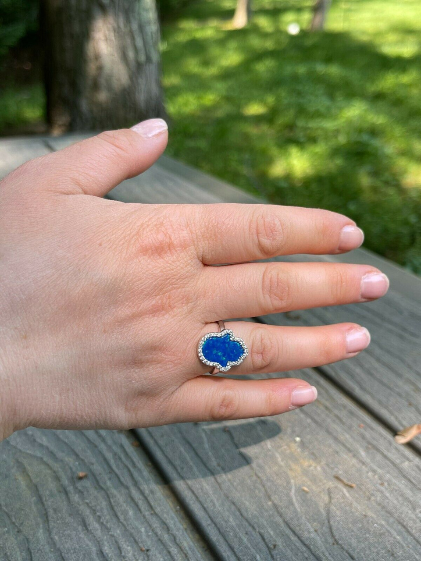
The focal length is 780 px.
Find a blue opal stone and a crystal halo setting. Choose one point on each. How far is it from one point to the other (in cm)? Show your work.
Blue opal stone: pixel (222, 350), depth ~ 29.5 cm
Crystal halo setting: pixel (222, 350), depth ~ 29.5 cm
Offset across the image ~ 0.0 cm
Depth offset = 29.5 - 29.5 = 0.0 cm
Total distance = sqrt(offset across the image**2 + depth offset**2) = sqrt(0.0**2 + 0.0**2) = 0.0 cm
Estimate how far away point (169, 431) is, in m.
0.302
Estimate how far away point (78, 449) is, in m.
0.294
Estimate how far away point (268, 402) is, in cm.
29.5
